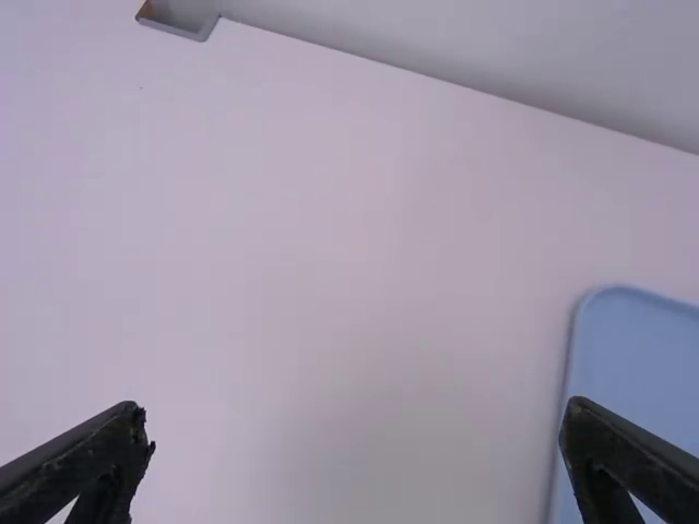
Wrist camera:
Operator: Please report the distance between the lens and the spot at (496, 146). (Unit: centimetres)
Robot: Depth: 33 cm.
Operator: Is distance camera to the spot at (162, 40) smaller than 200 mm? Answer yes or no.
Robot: No.
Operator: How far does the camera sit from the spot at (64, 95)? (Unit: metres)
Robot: Its depth is about 0.32 m.
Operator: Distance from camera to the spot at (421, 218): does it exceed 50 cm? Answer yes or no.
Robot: No.
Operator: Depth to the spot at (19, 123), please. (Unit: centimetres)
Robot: Close to 31 cm.
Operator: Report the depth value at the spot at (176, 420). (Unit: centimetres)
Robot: 25 cm from the camera.
